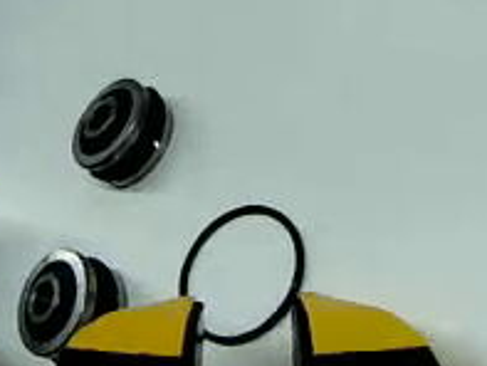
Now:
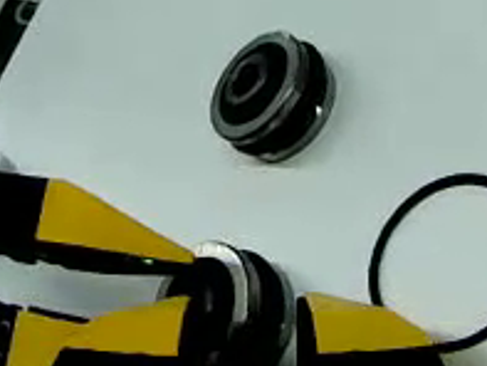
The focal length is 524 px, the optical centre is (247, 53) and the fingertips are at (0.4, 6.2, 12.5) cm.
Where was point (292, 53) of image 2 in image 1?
[137, 97]
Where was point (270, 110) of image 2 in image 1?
[116, 143]
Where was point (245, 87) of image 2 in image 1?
[98, 124]
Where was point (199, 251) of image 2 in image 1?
[52, 256]
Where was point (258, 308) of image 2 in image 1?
[93, 304]
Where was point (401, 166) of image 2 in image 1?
[216, 194]
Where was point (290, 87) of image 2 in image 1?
[132, 125]
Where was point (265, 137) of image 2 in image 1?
[112, 166]
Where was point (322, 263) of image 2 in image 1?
[147, 272]
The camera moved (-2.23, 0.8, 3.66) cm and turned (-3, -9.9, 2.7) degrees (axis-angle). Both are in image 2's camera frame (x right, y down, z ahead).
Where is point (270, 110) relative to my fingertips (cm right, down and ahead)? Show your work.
In image 1: (116, 143)
Lens distortion: too large to triangulate
Depth ≈ 16.0 cm
Right of the camera = (x − centre x) × depth ÷ focal length = (270 − 247) × 16.0 ÷ 524 = 0.7 cm
Down from the camera = (y − centre y) × depth ÷ focal length = (110 − 53) × 16.0 ÷ 524 = 1.7 cm
Offset = (right, down, depth) − fingertips = (0.7, 1.7, 16.0) − (0.4, 6.2, 12.5) = (0.3, -4.5, 3.5) cm
Between the fingers? no
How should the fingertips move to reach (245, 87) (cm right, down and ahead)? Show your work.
In image 1: (98, 124)
Lens distortion: too large to triangulate
Depth ≈ 17.8 cm
Right of the camera = (x − centre x) × depth ÷ focal length = (245 − 247) × 17.8 ÷ 524 = -0.1 cm
Down from the camera = (y − centre y) × depth ÷ focal length = (87 − 53) × 17.8 ÷ 524 = 1.2 cm
Offset = (right, down, depth) − fingertips = (-0.1, 1.2, 17.8) − (0.4, 6.2, 12.5) = (-0.5, -5.0, 5.3) cm
Between the fingers? no
